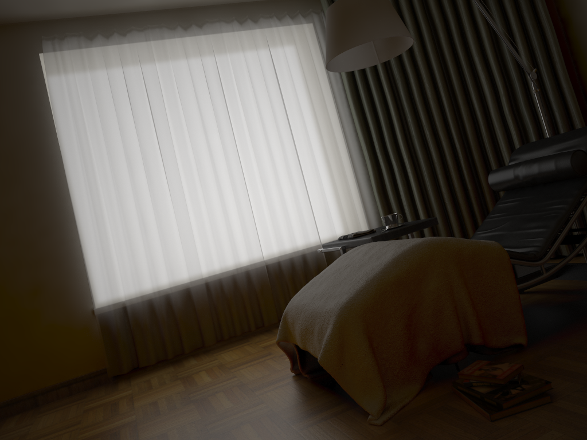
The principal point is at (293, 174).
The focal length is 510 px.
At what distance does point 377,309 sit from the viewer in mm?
1849

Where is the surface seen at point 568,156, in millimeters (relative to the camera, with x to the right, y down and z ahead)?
(1280, -85, 2358)

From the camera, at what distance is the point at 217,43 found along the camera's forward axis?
378 centimetres

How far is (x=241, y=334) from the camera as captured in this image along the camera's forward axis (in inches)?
145

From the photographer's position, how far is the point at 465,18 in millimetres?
3632

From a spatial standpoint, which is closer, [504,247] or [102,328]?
[504,247]

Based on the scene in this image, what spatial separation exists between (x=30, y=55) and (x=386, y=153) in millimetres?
2629

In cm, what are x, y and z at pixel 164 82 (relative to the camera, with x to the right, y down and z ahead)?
(-92, -66, 360)

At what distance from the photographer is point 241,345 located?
10.9 feet

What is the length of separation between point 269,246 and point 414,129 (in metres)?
1.38

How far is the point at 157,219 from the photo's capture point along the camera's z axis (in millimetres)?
3412

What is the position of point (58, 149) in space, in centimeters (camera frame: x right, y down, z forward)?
(-157, -16, 338)

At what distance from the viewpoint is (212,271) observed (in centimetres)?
349

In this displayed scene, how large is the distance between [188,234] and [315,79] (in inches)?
62.0

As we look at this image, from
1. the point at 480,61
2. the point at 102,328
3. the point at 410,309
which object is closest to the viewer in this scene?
the point at 410,309

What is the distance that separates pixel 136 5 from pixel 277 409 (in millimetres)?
2882

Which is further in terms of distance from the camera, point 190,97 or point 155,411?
point 190,97

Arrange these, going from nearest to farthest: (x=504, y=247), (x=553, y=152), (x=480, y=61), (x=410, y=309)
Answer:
(x=410, y=309)
(x=504, y=247)
(x=553, y=152)
(x=480, y=61)

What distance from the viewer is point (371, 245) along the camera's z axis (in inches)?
92.7

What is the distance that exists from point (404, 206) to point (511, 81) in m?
1.16

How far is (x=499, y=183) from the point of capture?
277 centimetres

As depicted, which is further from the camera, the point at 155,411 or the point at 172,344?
the point at 172,344

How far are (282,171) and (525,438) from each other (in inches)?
105
